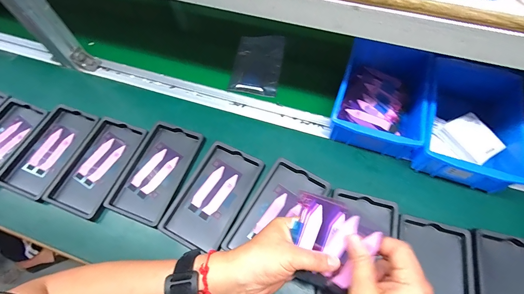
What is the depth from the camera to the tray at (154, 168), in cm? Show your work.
Edge pixels: (181, 128), (129, 217)
Actual span across the view ≈ 16.5 cm
Apparent span = sqrt((181 - 129)^2 + (217 - 128)^2) = 103 px
Focal length ≈ 270 px
Distance from the camera = focal length * actual span / apparent span = 270 * 16.5 / 103 = 43.3 cm
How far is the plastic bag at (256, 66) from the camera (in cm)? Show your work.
Edge pixels: (265, 35), (254, 94)
Actual span across the view ≈ 12.1 cm
Apparent span = sqrt((265 - 254)^2 + (94 - 35)^2) = 60 px
Distance from the camera = focal length * actual span / apparent span = 270 * 12.1 / 60 = 54.5 cm
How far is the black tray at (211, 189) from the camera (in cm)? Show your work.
Edge pixels: (238, 149), (183, 245)
Actual span across the view ≈ 16.6 cm
Apparent span = sqrt((238 - 183)^2 + (245 - 149)^2) = 111 px
Distance from the camera = focal length * actual span / apparent span = 270 * 16.6 / 111 = 40.4 cm
